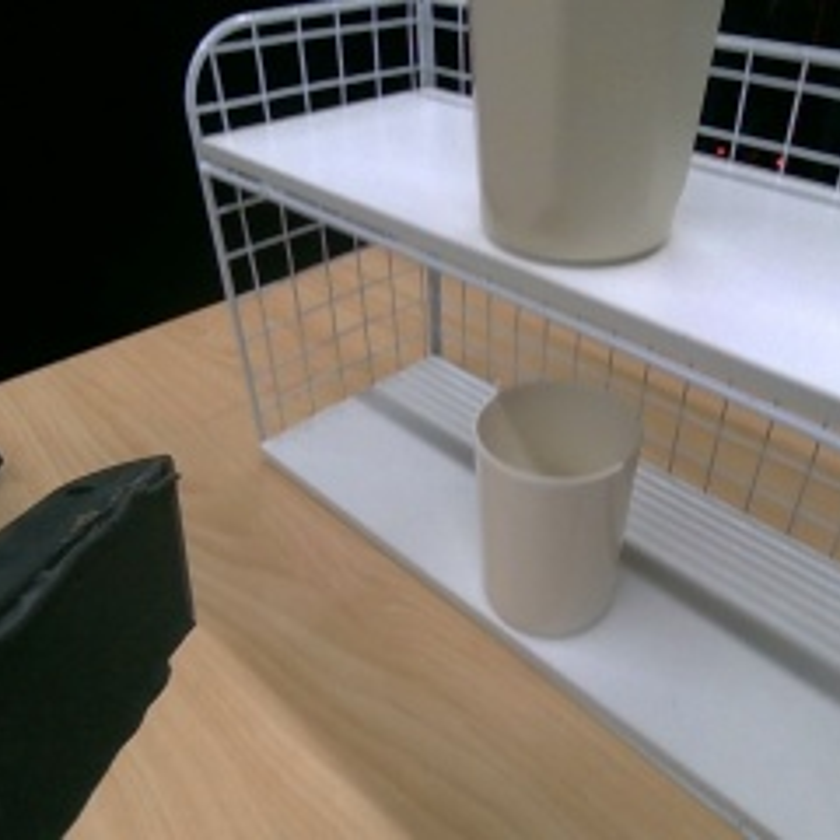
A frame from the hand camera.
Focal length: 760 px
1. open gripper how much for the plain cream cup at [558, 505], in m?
0.062
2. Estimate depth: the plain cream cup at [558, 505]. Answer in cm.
30.3
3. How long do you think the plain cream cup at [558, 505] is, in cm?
12.0
